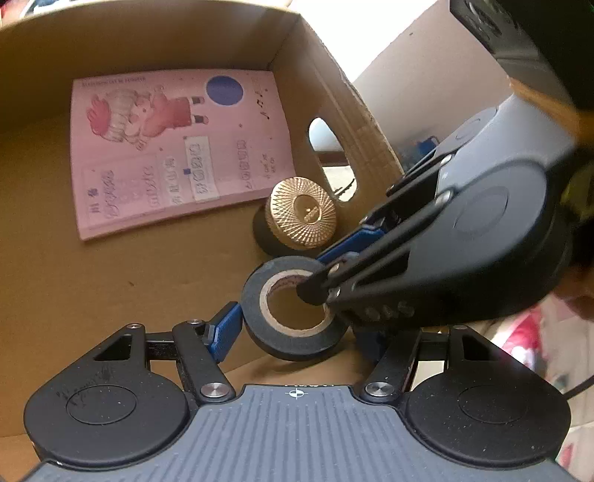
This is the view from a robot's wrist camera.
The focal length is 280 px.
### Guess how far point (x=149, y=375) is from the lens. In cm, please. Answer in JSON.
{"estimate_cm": 6.0}

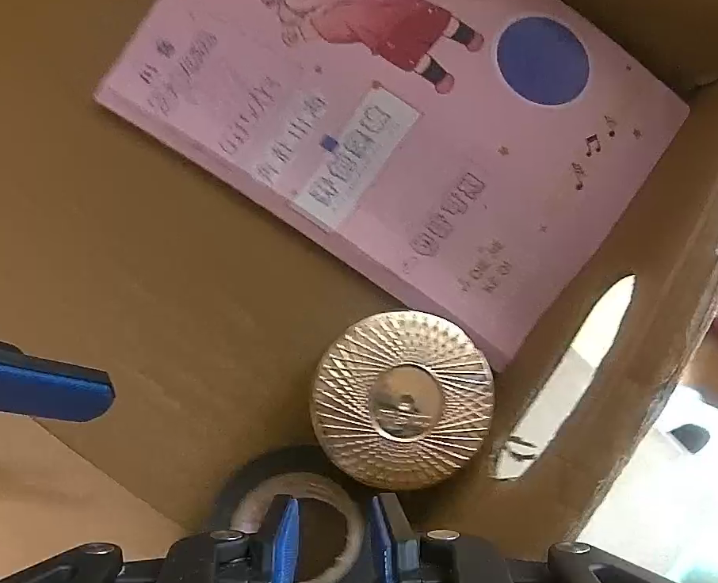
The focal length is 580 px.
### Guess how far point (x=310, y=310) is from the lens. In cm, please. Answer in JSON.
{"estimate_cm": 21.6}

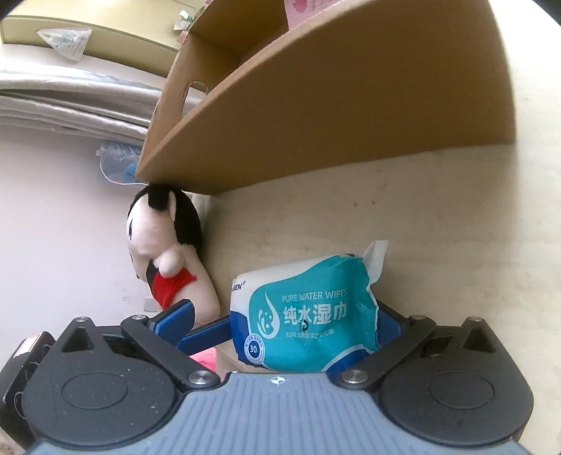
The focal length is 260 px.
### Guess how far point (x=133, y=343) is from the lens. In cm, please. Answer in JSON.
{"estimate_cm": 6.9}

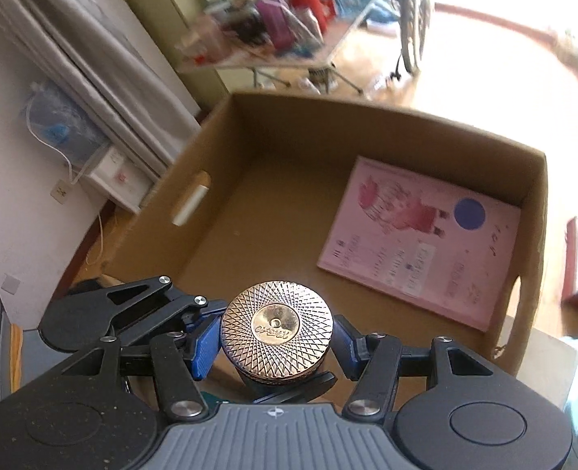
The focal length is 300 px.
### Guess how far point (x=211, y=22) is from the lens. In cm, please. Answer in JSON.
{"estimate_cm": 74.4}

